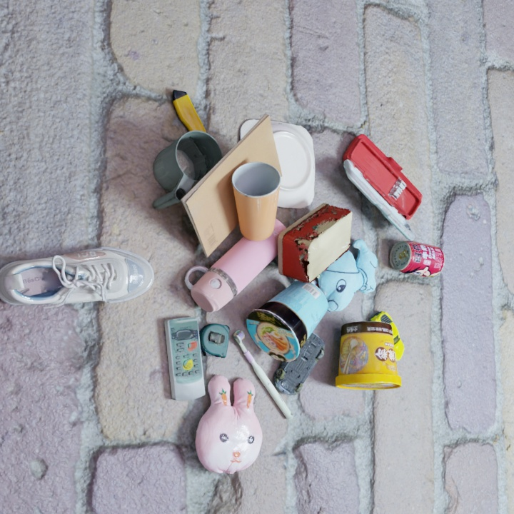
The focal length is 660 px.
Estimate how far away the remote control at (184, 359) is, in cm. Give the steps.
Edge pixels: (181, 317), (189, 400)
Physical size across the view ~ 13.8 cm
Size in pixels = sqrt((189 - 181)**2 + (400 - 317)**2) = 83 px
Distance = focal length * physical size / size in pixels = 660 * 13.8 / 83 = 109.7 cm
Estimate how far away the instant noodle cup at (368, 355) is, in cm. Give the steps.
Edge pixels: (368, 321), (368, 389)
Physical size across the view ~ 12.6 cm
Size in pixels = 389 - 321 = 68 px
Distance = focal length * physical size / size in pixels = 660 * 12.6 / 68 = 122.3 cm
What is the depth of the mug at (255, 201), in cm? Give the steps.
Edge pixels: (255, 162), (255, 241)
Physical size across the view ~ 13.0 cm
Size in pixels = 241 - 162 = 79 px
Distance = focal length * physical size / size in pixels = 660 * 13.0 / 79 = 108.6 cm
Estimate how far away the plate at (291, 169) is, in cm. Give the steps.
Edge pixels: (257, 119), (306, 207)
Physical size across the view ~ 18.7 cm
Size in pixels = sqrt((306 - 257)**2 + (207 - 119)**2) = 101 px
Distance = focal length * physical size / size in pixels = 660 * 18.7 / 101 = 122.2 cm
